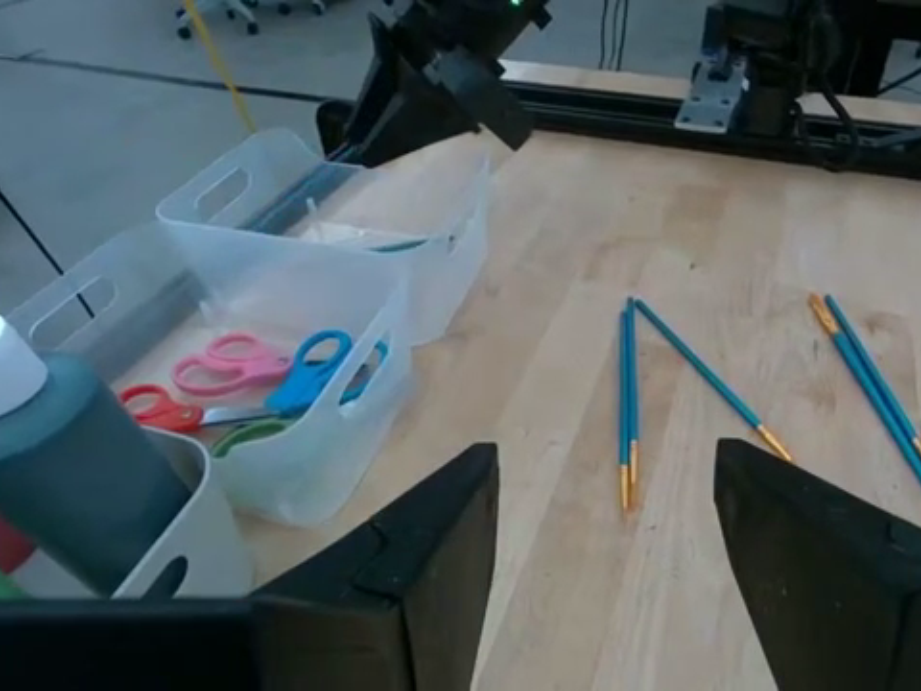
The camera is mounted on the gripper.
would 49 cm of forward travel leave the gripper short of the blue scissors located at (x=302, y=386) Nope
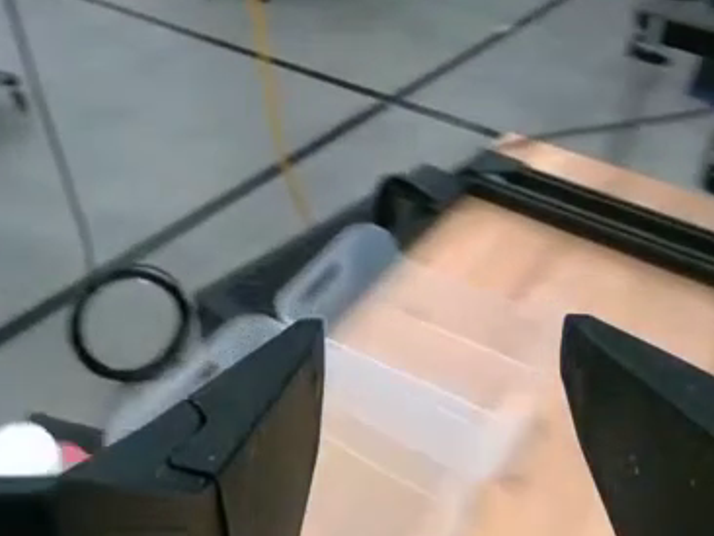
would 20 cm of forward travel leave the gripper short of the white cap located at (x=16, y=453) Nope
